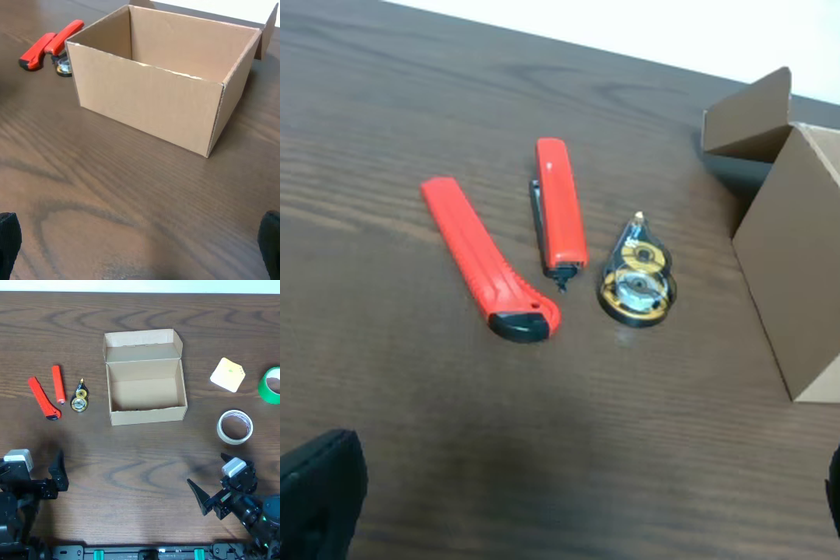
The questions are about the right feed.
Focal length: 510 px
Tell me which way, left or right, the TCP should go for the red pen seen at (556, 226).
left
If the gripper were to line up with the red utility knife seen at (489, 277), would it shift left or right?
left
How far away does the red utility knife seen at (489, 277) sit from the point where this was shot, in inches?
approximately 10.9 inches
